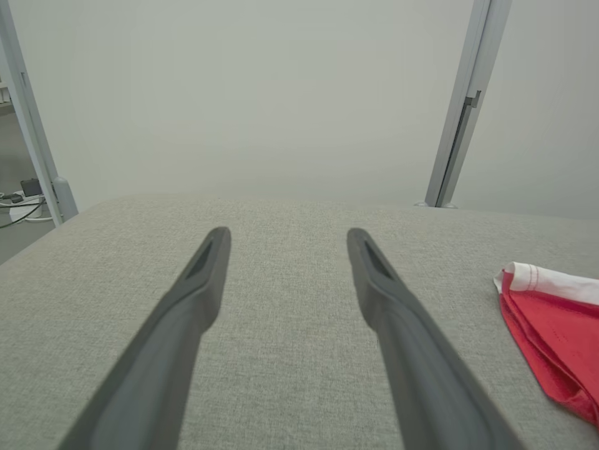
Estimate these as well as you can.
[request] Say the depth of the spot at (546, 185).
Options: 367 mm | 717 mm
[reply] 717 mm
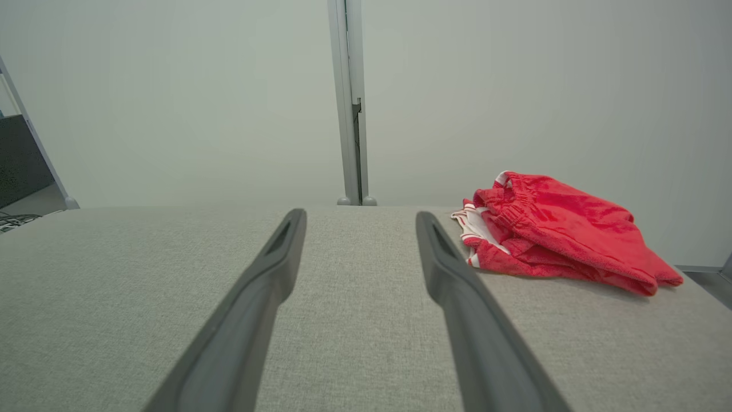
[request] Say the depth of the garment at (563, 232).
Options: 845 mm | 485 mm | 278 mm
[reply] 278 mm
